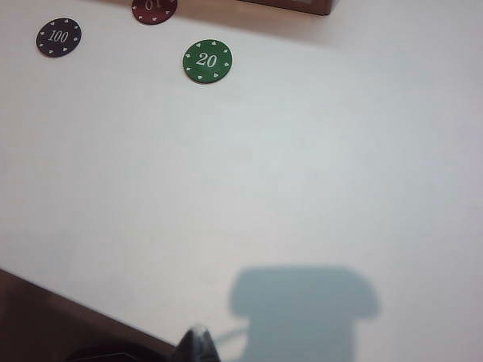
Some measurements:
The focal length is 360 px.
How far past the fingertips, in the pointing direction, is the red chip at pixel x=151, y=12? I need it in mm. 275
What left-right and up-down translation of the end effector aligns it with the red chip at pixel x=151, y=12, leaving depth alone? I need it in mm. left: 64, then up: 49
